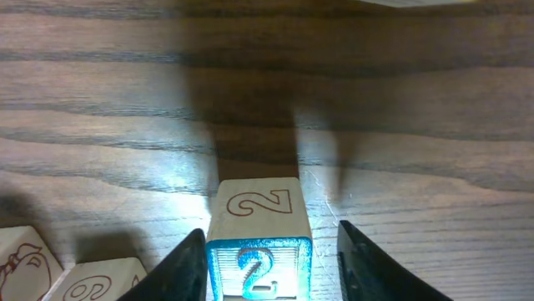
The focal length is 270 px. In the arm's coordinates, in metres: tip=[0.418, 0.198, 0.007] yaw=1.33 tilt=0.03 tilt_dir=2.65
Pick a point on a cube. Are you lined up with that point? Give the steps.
Cube: at (259, 246)
Going straight down, the gripper lands at: (263, 248)
Gap right in the picture ≈ -0.001 m
Gap up in the picture ≈ 0.013 m
Picture right, in the arm's axes = (cos(yaw), sin(yaw)) = (cos(1.33), sin(1.33)) = (0.238, 0.971)
Picture up, in the arm's axes = (-sin(yaw), cos(yaw)) = (-0.971, 0.238)
Move = gap right × picture right + gap up × picture up = -0.001 × (0.238, 0.971) + 0.013 × (-0.971, 0.238) = (-0.013, 0.002) m
Goal = tip + move = (0.418, 0.198) + (-0.013, 0.002) = (0.405, 0.200) m
Length of the move = √((-0.013)² + 0.002²) = 0.013 m
Lined up (within 0.02 m)? 0.013 < 0.02, so yes
